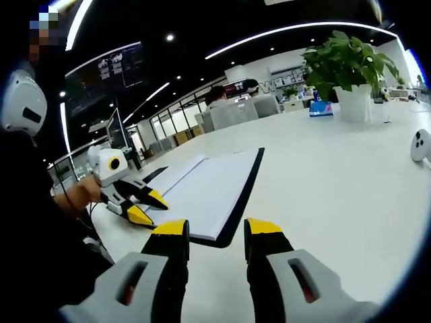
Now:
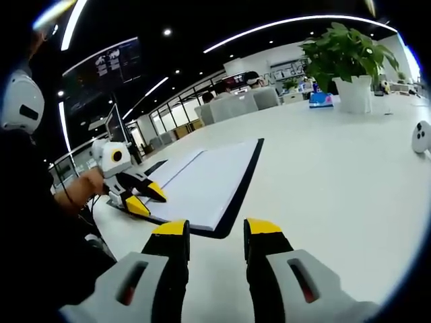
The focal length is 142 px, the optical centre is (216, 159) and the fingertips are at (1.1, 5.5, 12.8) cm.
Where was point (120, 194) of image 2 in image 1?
[121, 204]
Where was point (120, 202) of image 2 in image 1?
[121, 212]
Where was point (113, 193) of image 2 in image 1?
[112, 203]
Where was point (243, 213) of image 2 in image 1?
[243, 218]
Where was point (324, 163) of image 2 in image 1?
[323, 173]
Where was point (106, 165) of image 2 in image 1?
[103, 173]
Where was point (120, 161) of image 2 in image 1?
[117, 169]
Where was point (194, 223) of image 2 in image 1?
[196, 232]
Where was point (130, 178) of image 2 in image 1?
[128, 186]
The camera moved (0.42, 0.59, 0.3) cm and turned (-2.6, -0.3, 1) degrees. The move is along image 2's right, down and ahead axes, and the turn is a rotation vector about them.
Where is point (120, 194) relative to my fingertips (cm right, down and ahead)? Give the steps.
Match in image 1: (121, 204)
Lens distortion: too large to triangulate
Depth by eye: about 21.5 cm
Right of the camera: about -17.7 cm
Down from the camera: about 6.5 cm
Offset = (right, down, depth) - fingertips = (-17.7, 6.5, 21.5) - (1.1, 5.5, 12.8) = (-18.8, 1.0, 8.7) cm
If I closed now, would that point be between the fingertips? no
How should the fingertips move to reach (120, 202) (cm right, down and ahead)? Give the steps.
Match in image 1: (121, 212)
Lens distortion: too large to triangulate
Depth by eye: about 21.1 cm
Right of the camera: about -17.7 cm
Down from the camera: about 8.1 cm
Offset = (right, down, depth) - fingertips = (-17.7, 8.1, 21.1) - (1.1, 5.5, 12.8) = (-18.8, 2.6, 8.3) cm
If I closed now, would that point be between the fingertips? no
